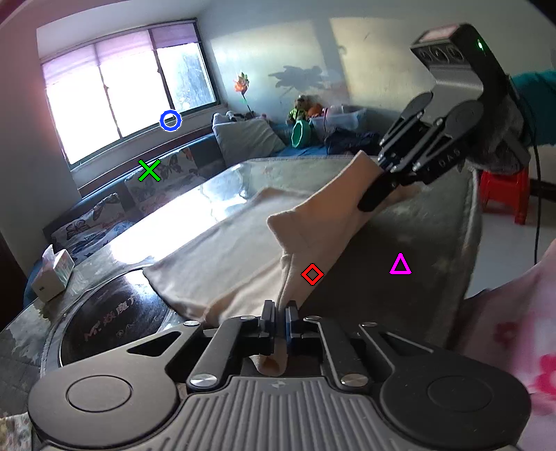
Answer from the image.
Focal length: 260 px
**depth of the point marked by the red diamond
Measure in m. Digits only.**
0.18

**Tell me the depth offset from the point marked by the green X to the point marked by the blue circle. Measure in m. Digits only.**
0.85

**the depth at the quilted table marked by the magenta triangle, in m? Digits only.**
0.25

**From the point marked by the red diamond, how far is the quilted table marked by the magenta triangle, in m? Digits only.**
0.12

